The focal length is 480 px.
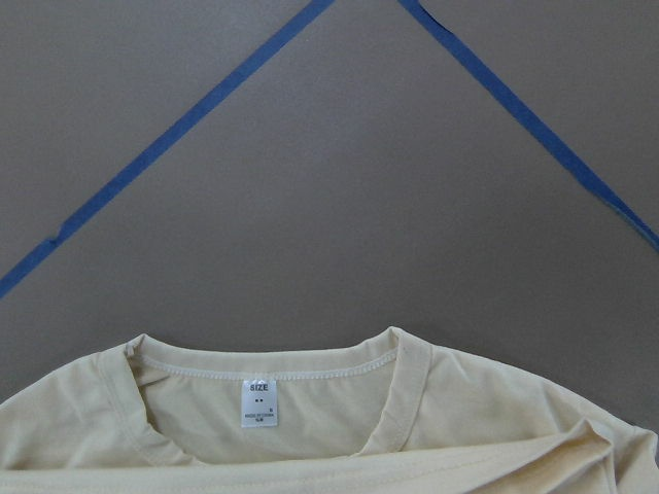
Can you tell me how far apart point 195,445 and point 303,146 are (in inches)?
7.39

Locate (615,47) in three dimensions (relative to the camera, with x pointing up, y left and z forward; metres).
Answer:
(0.115, -0.165, 0.276)

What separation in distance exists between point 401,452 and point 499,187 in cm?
15.9

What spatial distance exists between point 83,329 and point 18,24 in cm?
21.3

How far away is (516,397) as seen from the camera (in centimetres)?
25.9

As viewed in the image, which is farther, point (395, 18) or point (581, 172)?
point (395, 18)

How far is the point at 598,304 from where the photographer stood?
10.28 inches

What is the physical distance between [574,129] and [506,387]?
152mm

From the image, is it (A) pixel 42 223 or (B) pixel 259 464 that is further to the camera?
(A) pixel 42 223

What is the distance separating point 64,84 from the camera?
0.31 metres

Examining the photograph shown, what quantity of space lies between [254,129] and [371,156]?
0.07 meters

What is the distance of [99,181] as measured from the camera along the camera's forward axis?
0.985 feet

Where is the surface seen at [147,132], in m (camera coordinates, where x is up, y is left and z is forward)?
(0.072, 0.116, 0.302)

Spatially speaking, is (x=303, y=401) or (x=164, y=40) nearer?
(x=303, y=401)

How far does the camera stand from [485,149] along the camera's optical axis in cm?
27.8

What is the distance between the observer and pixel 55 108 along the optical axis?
310 millimetres

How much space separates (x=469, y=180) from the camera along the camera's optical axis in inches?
10.89

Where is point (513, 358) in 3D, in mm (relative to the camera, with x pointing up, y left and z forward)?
(-63, -101, 263)

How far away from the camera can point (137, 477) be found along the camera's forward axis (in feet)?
0.89

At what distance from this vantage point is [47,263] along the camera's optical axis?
29.6 cm

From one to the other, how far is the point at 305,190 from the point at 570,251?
15.5 centimetres
